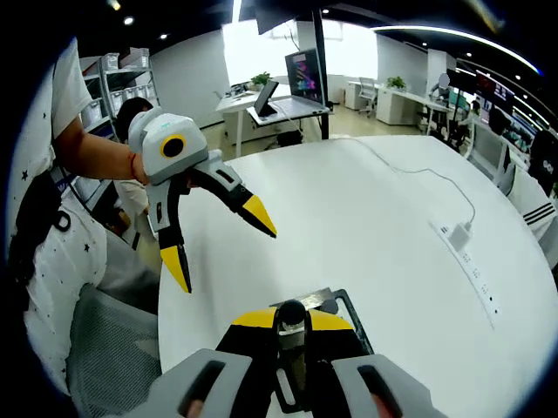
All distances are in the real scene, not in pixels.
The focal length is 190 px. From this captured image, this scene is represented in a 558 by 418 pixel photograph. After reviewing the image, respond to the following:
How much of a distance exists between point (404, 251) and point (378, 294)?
103mm

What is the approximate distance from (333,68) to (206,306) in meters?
4.611

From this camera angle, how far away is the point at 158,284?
1.155 feet

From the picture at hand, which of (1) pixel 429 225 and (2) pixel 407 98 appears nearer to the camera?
(1) pixel 429 225

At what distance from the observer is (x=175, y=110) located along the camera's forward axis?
9.787 ft

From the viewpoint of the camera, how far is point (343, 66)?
2.953 m

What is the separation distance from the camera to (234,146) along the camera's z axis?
2.378 m

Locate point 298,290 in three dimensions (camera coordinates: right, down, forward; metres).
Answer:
(0.016, 0.105, 0.263)

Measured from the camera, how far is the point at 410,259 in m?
0.272

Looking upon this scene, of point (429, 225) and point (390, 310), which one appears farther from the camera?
point (429, 225)

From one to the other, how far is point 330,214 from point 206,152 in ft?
0.850

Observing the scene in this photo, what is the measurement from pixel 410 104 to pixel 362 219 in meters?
3.640

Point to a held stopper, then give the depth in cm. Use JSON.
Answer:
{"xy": [289, 314], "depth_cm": 11.9}

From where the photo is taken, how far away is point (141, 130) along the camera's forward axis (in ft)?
0.434

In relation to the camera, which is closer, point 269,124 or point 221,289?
point 221,289

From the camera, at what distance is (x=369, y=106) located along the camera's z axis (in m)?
3.026

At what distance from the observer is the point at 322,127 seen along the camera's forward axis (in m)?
0.749

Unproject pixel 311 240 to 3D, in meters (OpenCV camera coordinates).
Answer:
(0.043, 0.036, 0.325)
